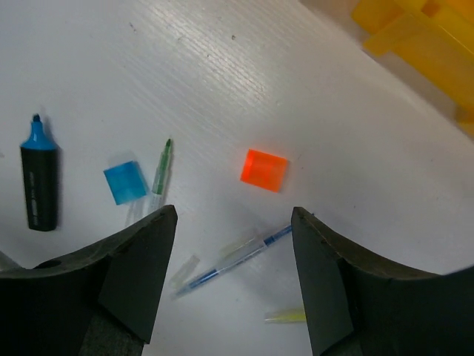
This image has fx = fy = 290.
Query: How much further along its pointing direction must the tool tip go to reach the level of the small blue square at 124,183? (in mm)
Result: Something like 64 millimetres.
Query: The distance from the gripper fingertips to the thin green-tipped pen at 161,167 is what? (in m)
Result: Around 0.105 metres, I'd say.
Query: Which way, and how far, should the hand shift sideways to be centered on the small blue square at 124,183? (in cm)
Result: It's 9.1 centimetres to the left.
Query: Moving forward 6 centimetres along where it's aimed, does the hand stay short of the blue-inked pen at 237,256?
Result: No.
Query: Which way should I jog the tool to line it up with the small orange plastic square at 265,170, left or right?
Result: Right, that's it.
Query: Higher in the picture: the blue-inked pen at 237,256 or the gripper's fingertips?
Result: In the picture, the gripper's fingertips appear higher than the blue-inked pen at 237,256.
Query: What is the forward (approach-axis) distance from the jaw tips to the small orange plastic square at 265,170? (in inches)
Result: 2.6 inches or so.
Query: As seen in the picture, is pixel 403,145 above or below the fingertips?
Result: Pixel 403,145 appears above the fingertips in the picture.
